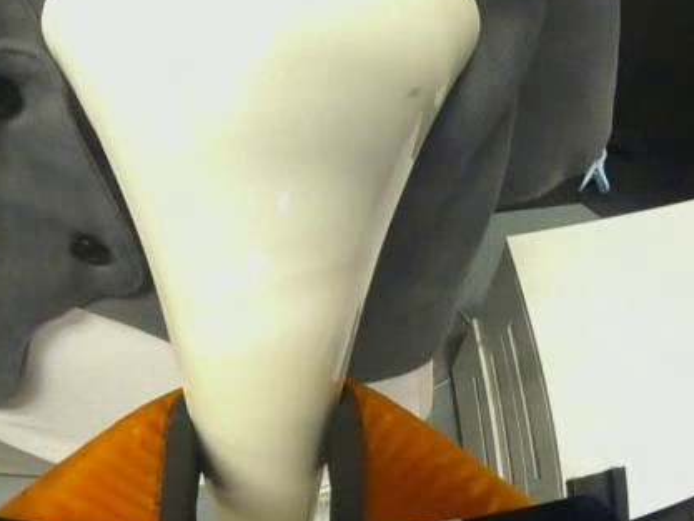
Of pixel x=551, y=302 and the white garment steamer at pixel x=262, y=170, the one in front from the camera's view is the white garment steamer at pixel x=262, y=170.
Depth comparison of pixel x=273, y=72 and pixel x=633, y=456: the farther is pixel x=633, y=456.
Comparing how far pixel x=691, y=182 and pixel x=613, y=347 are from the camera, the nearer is pixel x=613, y=347.
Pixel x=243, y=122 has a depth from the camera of 12 cm.
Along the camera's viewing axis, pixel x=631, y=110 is 102 cm out.
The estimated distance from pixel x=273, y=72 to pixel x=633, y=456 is 59 cm.
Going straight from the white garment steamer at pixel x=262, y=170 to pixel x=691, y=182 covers 140 cm.
